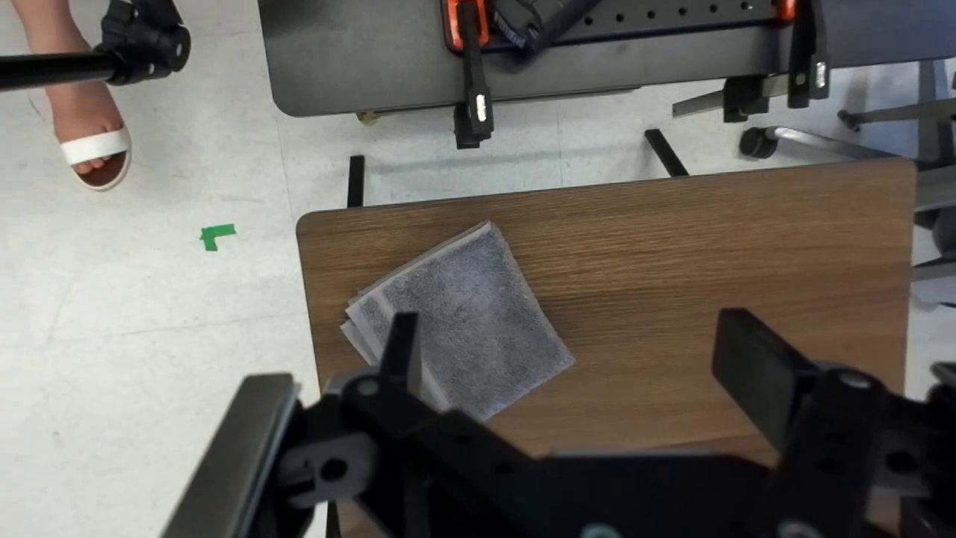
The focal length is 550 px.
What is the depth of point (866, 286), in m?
0.573
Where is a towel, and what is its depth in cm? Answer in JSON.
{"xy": [496, 352], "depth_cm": 53.2}
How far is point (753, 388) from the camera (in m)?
0.134
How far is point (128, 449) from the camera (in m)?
1.290
